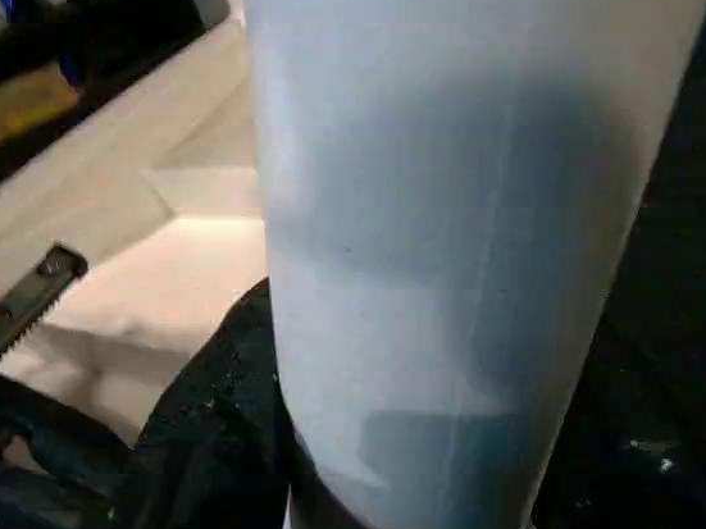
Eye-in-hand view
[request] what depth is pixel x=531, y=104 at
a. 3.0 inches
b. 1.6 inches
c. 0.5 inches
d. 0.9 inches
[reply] b
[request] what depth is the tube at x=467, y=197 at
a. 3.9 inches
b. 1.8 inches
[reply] b
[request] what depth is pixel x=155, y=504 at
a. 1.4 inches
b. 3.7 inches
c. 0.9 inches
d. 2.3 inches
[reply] d
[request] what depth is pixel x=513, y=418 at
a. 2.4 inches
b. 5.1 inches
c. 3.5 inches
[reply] a
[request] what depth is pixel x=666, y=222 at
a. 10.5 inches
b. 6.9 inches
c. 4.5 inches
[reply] a
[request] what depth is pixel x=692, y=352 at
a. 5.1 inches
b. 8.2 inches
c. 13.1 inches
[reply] b
